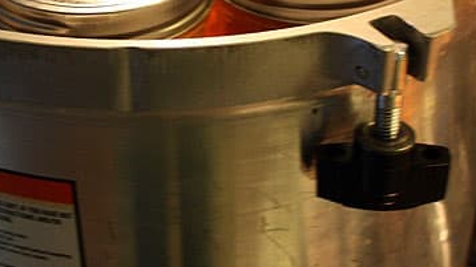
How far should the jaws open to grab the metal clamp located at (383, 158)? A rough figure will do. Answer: roughly 5 centimeters
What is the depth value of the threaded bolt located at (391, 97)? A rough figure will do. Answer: roughly 42 centimeters
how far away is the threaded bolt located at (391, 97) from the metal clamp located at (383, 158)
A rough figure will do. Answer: roughly 2 centimeters
